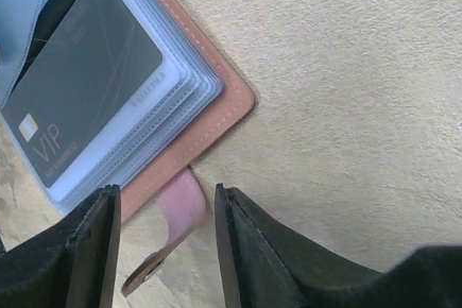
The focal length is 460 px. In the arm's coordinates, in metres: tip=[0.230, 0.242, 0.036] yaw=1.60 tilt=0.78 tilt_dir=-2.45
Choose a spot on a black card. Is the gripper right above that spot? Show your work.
Black card: at (98, 60)
Going straight down, the gripper lands at: (210, 179)
Offset right in the picture ≈ -0.038 m
Offset up in the picture ≈ 0.045 m
Picture right, in the arm's axes = (cos(yaw), sin(yaw)) = (cos(1.60), sin(1.60)) = (-0.029, 1.000)
Picture up, in the arm's axes = (-sin(yaw), cos(yaw)) = (-1.000, -0.029)
Move = offset right × picture right + offset up × picture up = -0.038 × (-0.029, 1.000) + 0.045 × (-1.000, -0.029) = (-0.044, -0.039) m
New position = tip + move = (0.230, 0.242) + (-0.044, -0.039) = (0.186, 0.203) m
Length of the move = √((-0.044)² + (-0.039)²) = 0.059 m
Lined up (within 0.02 m)? 0.059 ≥ 0.02, so no
